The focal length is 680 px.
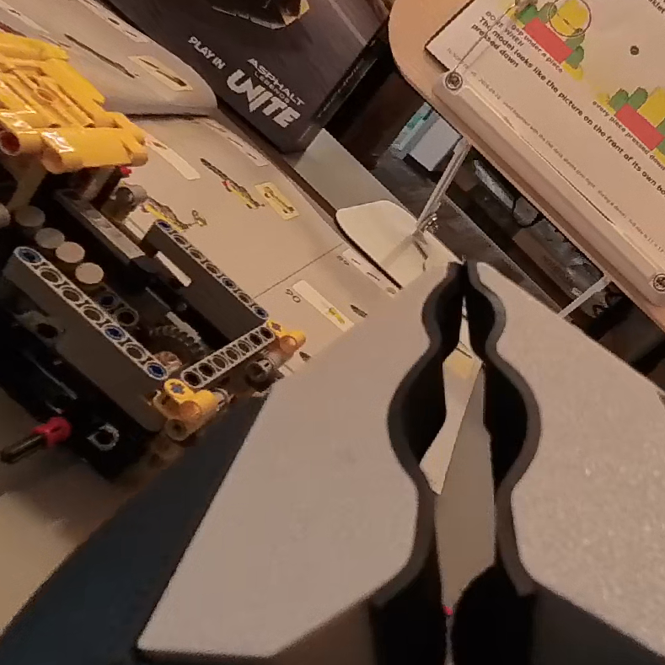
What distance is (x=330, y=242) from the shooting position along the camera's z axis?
477 millimetres

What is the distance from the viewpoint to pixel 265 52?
20.78 inches

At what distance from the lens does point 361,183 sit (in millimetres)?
640

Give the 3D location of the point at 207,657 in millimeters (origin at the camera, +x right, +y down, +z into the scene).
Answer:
(-10, 30, 67)

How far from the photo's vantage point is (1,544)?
0.195 m

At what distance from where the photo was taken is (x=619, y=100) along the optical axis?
0.436 m

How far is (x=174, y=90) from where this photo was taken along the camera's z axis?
0.449m

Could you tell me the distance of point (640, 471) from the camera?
3.03 inches

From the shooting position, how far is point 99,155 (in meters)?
0.236

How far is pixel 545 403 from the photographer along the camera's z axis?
90 mm
